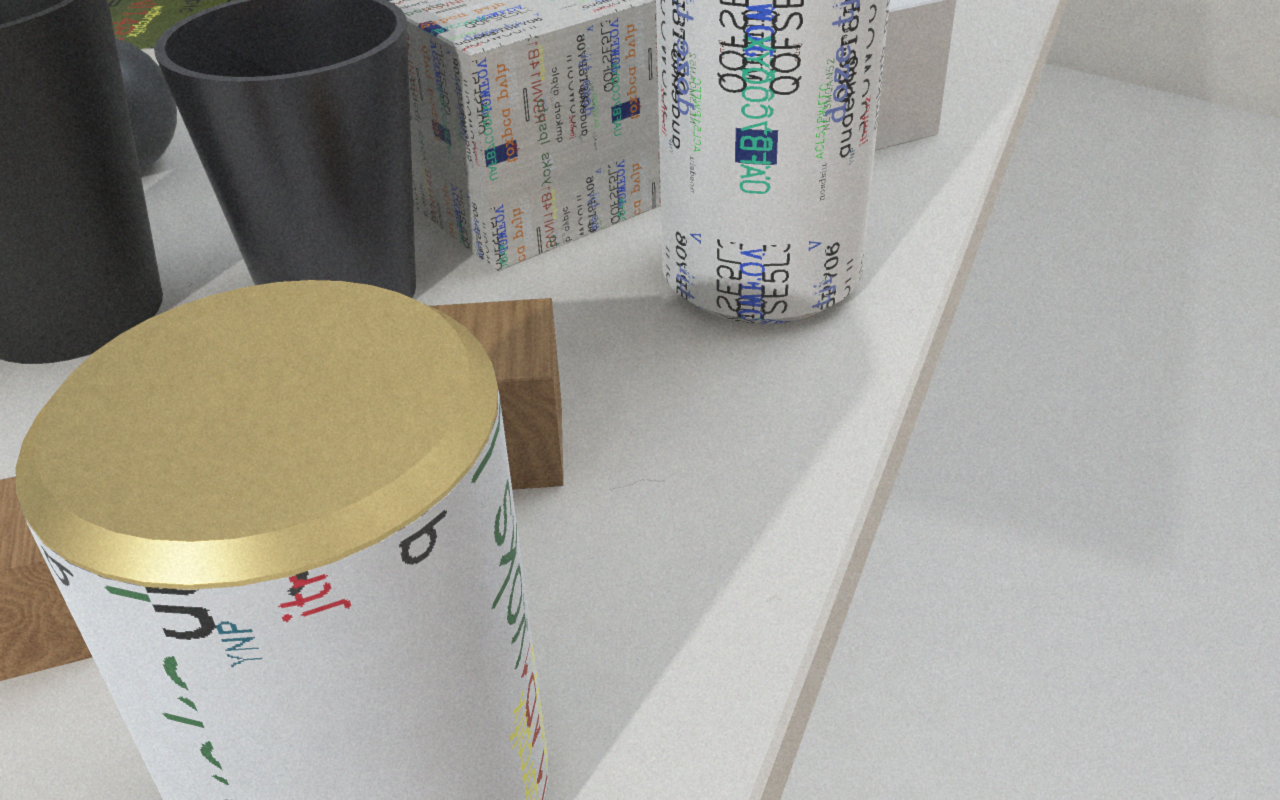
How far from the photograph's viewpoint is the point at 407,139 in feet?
1.217

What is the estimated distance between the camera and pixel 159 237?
1.464 feet

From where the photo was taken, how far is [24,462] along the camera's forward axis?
175 mm

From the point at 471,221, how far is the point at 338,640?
0.884 feet

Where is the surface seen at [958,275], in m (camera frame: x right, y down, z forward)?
(0.114, -0.045, 0.418)

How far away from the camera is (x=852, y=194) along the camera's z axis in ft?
1.190

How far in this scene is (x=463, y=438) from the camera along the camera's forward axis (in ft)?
0.575

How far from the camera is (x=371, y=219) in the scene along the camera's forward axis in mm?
367

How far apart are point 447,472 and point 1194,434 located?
72.49 inches

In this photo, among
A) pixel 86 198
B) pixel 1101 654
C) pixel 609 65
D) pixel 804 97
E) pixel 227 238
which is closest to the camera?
pixel 804 97

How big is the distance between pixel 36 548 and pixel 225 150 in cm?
13.3

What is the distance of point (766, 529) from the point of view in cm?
31.1

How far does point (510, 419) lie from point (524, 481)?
0.022 metres

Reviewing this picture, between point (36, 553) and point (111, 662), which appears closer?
point (111, 662)

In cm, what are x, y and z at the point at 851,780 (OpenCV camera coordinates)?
(24.2, 43.5, 133.0)

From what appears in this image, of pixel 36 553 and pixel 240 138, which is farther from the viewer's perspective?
pixel 240 138

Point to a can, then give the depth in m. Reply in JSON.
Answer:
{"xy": [296, 548], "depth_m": 0.158}

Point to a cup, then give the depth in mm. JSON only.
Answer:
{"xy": [303, 134], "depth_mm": 337}

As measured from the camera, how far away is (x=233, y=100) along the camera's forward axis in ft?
1.076
